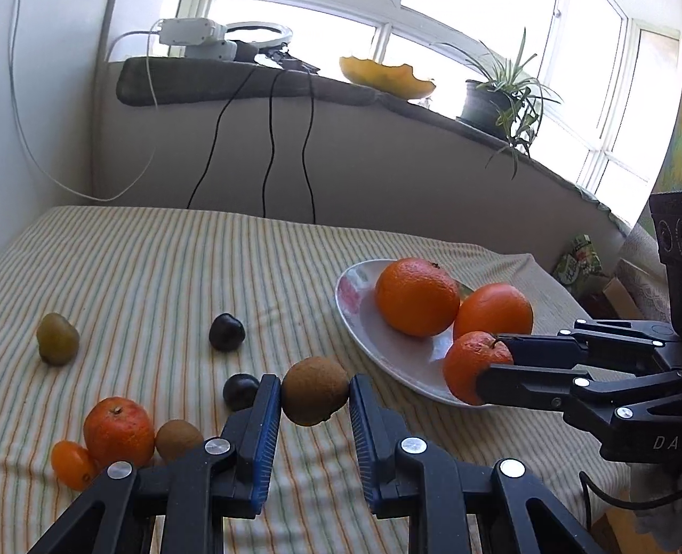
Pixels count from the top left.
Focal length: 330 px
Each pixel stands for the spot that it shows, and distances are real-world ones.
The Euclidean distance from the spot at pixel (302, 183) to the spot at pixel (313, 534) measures 508 mm.
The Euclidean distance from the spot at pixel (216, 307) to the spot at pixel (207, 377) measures 72 mm.
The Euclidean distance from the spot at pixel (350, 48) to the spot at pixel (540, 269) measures 1101 mm.
